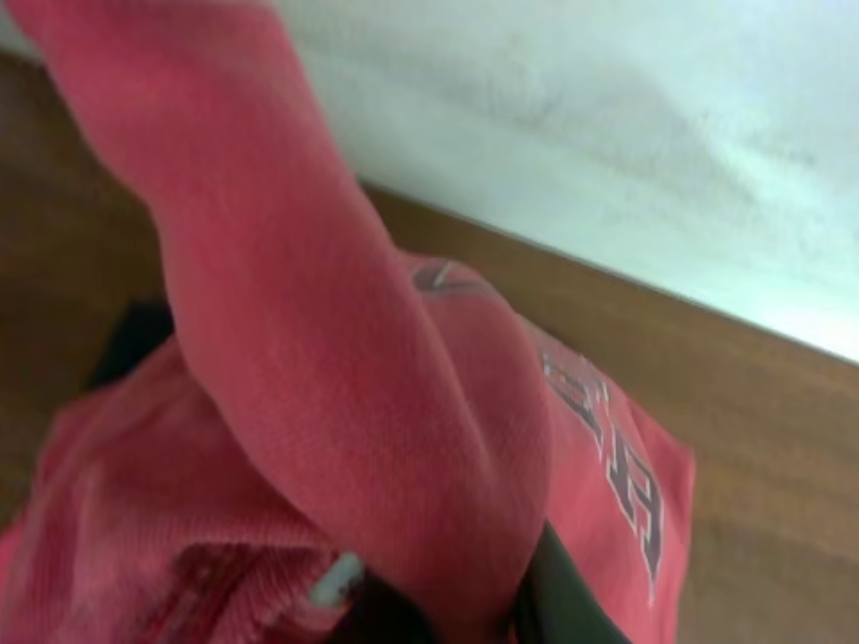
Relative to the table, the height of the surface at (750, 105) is 189 mm.
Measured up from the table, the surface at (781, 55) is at 217 mm.
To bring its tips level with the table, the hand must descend 283 mm.
